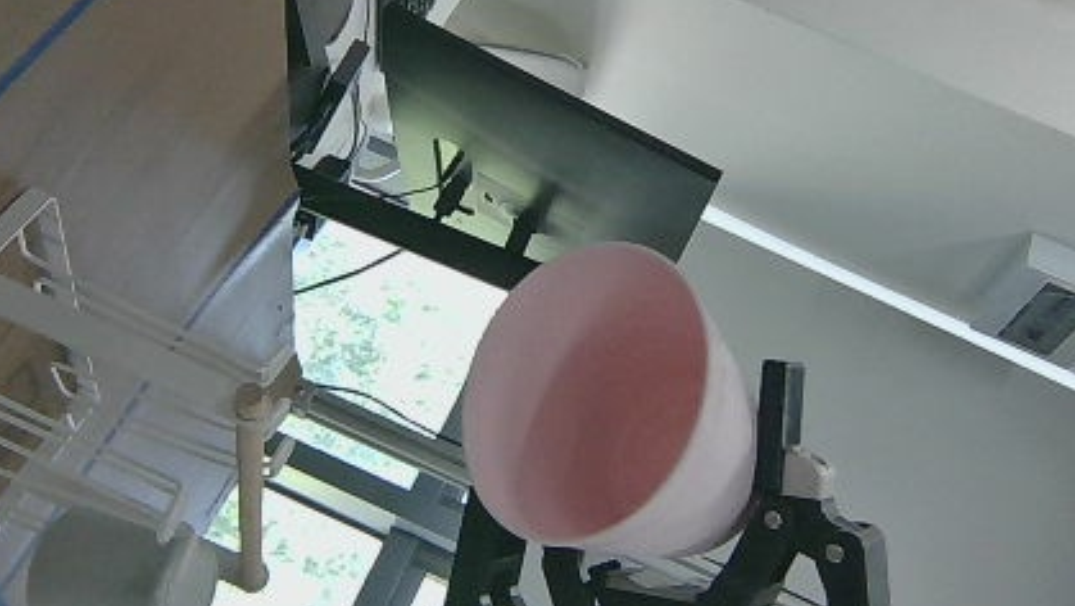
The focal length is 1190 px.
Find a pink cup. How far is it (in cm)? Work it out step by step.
Pixel: (565, 473)
Edges: (609, 245), (609, 550)
Apparent size = 550 - 245 = 305 px
Real size ≈ 9.6 cm
Distance = focal length × real size / apparent size = 1190 × 9.6 / 305 = 37.5 cm
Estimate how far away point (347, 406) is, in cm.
132.5
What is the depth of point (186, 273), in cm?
91.1
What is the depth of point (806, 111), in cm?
251.0
